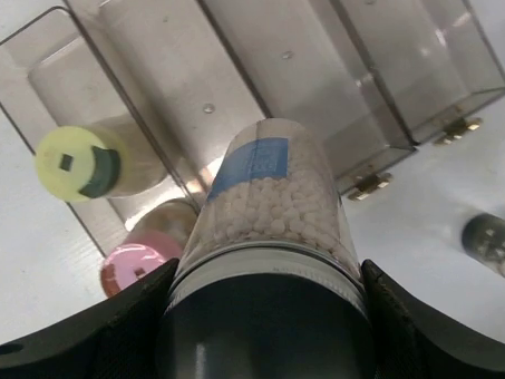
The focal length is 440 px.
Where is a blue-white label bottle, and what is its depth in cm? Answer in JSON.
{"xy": [265, 279], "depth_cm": 10.1}
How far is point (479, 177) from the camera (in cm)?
38.0
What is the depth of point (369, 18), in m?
0.354
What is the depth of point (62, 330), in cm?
8.7
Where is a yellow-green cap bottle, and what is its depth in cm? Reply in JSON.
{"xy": [74, 163], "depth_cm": 26.0}
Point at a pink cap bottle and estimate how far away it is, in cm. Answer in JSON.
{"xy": [137, 262], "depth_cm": 27.2}
